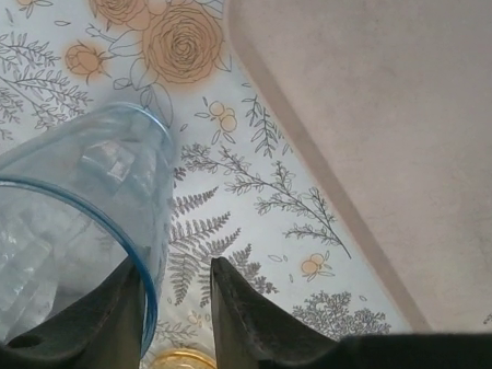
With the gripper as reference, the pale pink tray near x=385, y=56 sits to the right.
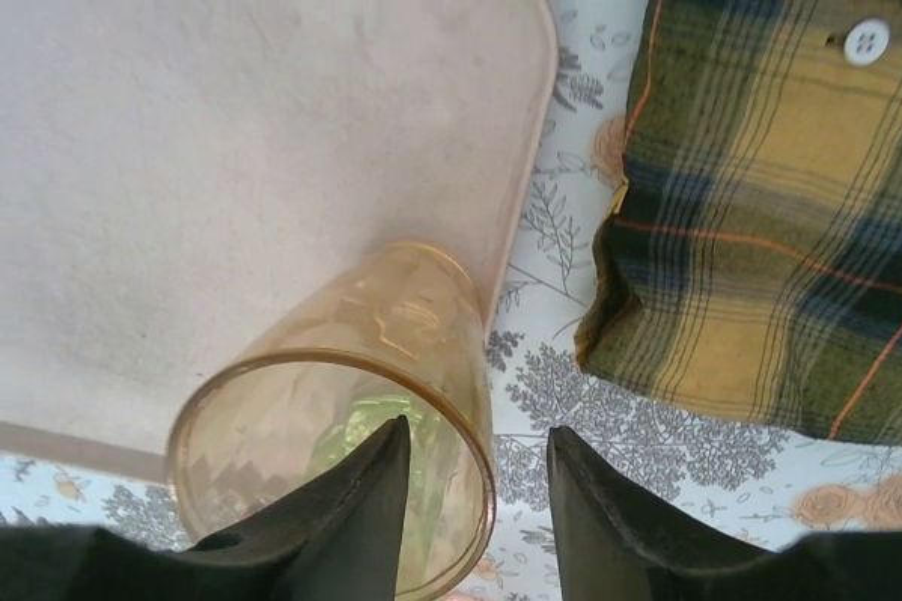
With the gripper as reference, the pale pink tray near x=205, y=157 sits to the left.
